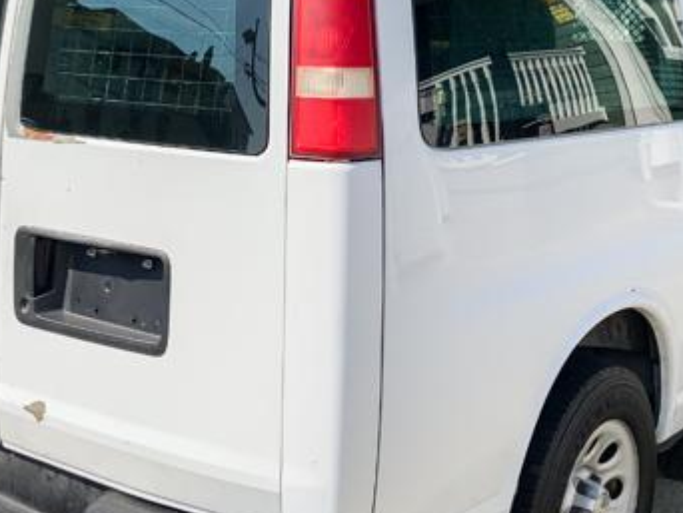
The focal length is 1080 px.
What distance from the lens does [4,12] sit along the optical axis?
2672mm

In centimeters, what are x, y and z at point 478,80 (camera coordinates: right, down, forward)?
(32, -41, 249)

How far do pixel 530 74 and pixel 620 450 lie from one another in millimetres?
1182

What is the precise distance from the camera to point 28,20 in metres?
2.62

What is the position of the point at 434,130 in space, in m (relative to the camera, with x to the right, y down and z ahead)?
(0.20, -0.27, 2.34)

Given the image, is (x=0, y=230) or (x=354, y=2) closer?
(x=354, y=2)

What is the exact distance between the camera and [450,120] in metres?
2.39

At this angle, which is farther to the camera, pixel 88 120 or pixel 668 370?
pixel 668 370

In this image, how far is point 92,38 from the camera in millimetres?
2532

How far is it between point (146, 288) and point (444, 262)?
0.66 m

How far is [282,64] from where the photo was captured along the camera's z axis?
2.19m

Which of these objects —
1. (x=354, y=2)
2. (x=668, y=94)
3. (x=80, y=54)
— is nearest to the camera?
(x=354, y=2)

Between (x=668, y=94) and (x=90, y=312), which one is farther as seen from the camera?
(x=668, y=94)

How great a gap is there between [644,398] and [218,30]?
1.65 meters

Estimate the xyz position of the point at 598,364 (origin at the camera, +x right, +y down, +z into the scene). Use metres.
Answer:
(0.69, 0.29, 2.93)

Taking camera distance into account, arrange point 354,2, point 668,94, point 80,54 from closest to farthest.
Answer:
1. point 354,2
2. point 80,54
3. point 668,94

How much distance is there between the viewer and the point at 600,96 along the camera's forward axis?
2887mm

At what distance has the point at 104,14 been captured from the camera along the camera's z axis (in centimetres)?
251

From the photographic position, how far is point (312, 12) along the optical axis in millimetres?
2147

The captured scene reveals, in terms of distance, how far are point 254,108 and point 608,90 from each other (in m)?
1.16

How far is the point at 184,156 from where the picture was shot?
2307 millimetres

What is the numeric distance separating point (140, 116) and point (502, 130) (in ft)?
2.74

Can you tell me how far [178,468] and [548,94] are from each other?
1.26 meters
